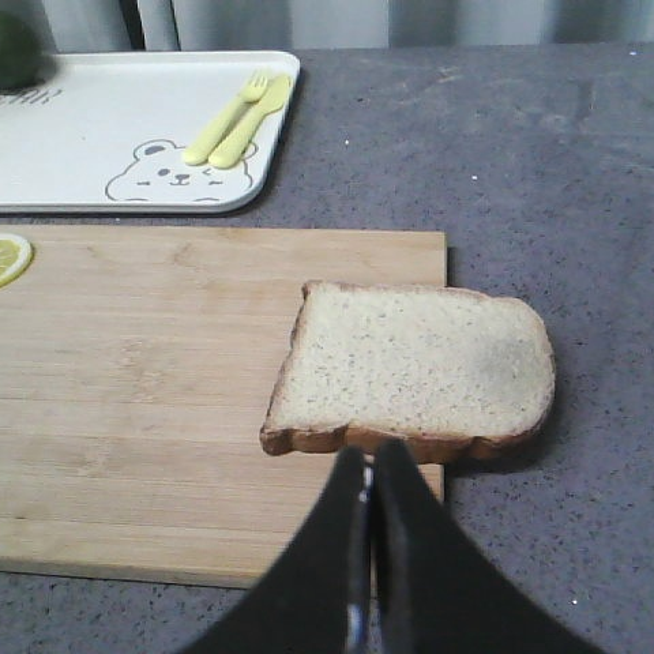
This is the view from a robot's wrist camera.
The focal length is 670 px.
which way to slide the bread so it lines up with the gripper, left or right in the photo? Left.
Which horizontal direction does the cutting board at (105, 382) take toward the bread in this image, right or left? Right.
